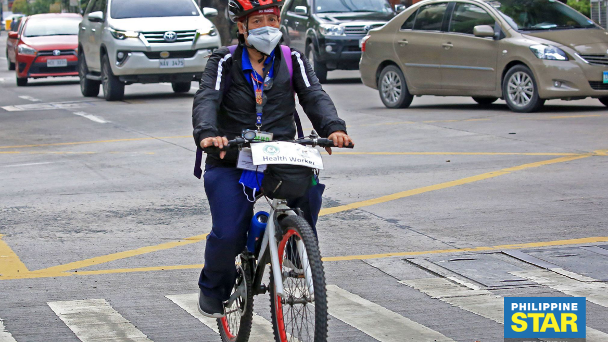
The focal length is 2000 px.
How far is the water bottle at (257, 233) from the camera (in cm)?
896.1
